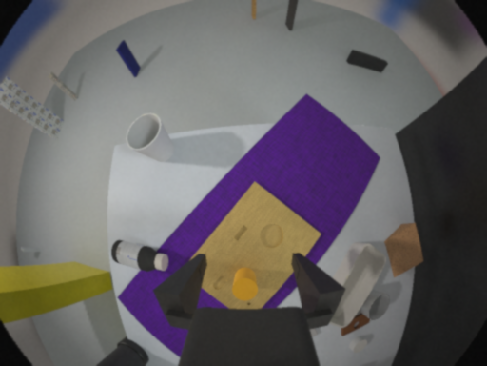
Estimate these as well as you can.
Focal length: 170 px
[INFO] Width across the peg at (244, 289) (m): 0.036
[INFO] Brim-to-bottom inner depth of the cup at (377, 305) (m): 0.056
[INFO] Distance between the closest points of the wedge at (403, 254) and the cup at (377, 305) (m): 0.072
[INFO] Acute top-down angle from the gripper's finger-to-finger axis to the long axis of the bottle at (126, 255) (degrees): 3
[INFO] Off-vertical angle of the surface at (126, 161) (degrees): 90
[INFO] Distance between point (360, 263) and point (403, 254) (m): 0.135
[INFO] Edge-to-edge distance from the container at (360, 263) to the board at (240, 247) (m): 0.080
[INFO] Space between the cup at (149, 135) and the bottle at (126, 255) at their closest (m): 0.167
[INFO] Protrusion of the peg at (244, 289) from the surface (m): 0.063
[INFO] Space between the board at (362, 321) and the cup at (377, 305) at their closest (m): 0.009
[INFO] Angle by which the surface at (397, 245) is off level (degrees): 31
